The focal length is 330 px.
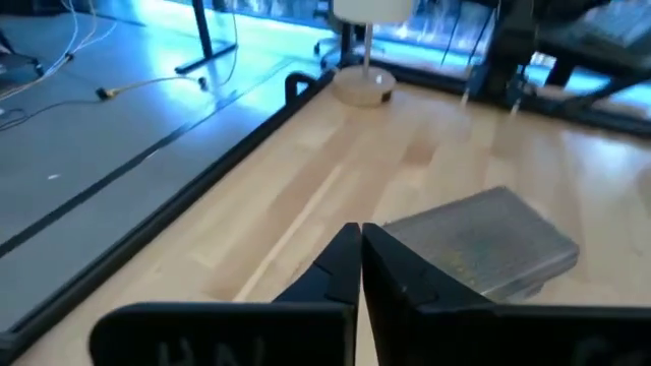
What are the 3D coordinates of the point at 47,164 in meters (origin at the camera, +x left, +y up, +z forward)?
(1.535, 0.124, 1.779)

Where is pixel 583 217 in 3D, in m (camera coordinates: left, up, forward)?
(-0.384, -0.045, 0.490)

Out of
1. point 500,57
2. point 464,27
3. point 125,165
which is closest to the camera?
point 500,57

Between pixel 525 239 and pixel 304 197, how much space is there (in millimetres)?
292

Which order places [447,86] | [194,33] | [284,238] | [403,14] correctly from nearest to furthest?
[284,238] < [403,14] < [447,86] < [194,33]

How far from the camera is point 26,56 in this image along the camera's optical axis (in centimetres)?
255.2

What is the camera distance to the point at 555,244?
370mm

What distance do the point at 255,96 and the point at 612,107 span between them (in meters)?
2.079

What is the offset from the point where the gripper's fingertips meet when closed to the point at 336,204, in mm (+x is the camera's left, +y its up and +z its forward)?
(-1, -8, 380)

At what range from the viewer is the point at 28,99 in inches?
89.33

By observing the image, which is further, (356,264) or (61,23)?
(61,23)

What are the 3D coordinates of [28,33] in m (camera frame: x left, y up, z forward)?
(2.827, 1.453, 3.085)

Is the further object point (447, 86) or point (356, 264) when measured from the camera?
point (447, 86)

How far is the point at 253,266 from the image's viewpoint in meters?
0.408

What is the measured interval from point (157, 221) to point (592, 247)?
0.591 meters

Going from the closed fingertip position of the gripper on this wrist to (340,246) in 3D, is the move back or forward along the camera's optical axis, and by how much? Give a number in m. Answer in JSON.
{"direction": "back", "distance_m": 0.022}

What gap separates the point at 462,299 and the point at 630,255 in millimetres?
543

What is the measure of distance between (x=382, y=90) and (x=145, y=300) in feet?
1.870

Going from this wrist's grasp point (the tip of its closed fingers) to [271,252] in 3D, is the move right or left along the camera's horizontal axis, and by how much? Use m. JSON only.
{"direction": "left", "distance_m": 0.084}

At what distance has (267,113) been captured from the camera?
221.9cm

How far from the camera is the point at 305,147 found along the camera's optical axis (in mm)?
590

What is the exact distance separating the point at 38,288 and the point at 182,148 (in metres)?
0.933

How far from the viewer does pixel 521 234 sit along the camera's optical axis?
0.379 m

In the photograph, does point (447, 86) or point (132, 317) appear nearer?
point (132, 317)

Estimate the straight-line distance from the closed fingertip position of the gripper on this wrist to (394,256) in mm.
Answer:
29

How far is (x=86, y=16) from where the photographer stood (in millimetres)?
3482

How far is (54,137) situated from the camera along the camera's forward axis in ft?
6.420
